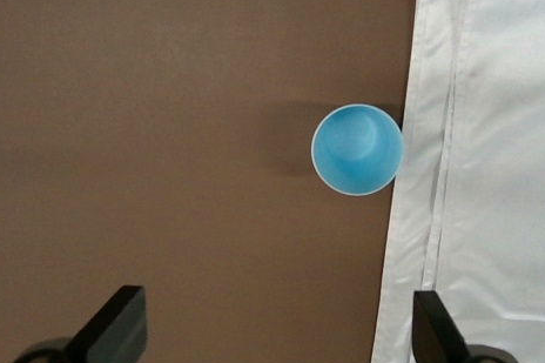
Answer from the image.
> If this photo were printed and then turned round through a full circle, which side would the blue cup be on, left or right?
Right
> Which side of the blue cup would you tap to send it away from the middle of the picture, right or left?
Left
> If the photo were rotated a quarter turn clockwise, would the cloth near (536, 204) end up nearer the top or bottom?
Bottom
